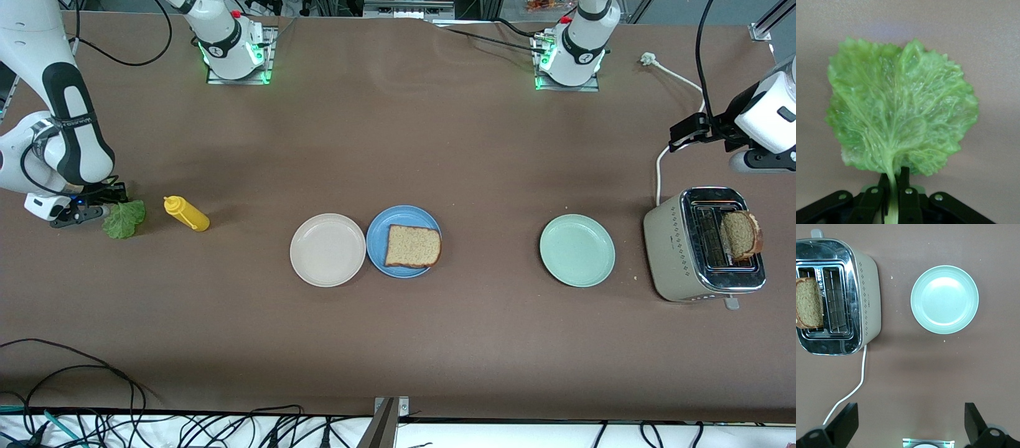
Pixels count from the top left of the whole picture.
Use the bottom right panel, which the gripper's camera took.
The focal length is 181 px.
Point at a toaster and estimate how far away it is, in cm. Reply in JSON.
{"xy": [864, 293], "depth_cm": 40.6}
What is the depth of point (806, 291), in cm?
36.7
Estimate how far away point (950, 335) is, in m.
0.57
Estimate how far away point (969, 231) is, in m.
0.50
